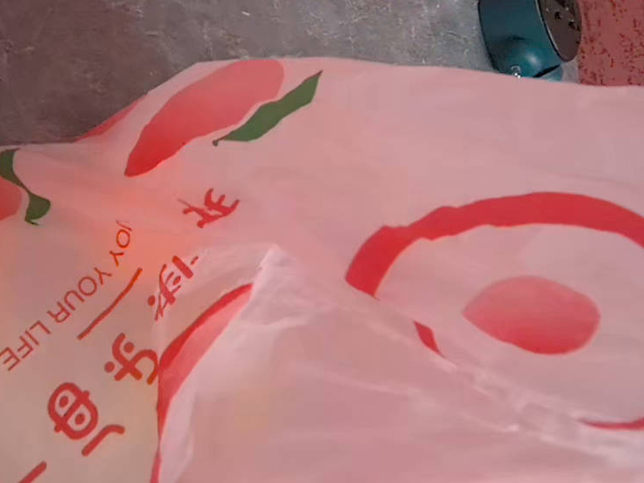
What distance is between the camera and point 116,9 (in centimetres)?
28.6

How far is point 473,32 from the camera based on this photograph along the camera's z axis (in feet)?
1.912

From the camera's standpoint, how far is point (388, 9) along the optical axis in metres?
0.482

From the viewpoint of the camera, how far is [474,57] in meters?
0.580

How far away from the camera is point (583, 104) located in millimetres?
122

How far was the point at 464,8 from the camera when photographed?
57.8 centimetres

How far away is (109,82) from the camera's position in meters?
0.279
